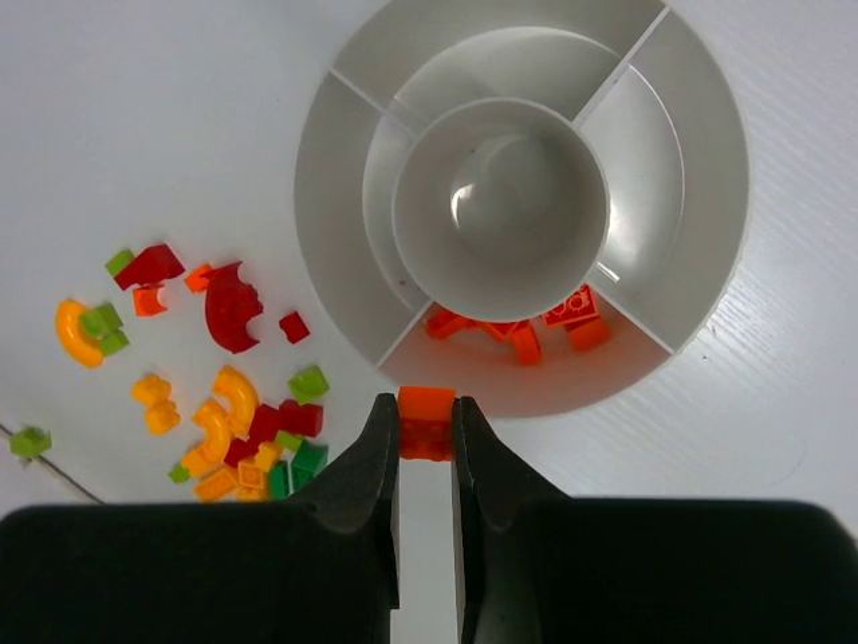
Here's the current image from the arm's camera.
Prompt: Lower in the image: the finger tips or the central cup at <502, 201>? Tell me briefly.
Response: The finger tips are lower in the image.

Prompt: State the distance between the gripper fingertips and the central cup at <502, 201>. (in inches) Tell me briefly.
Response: About 4.9 in.

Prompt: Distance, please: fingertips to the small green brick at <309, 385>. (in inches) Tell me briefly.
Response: approx 6.6 in

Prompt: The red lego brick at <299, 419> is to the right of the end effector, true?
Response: no

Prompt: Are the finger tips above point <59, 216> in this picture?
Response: No.

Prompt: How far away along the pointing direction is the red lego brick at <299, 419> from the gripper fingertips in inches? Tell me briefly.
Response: Still 3.1 in.

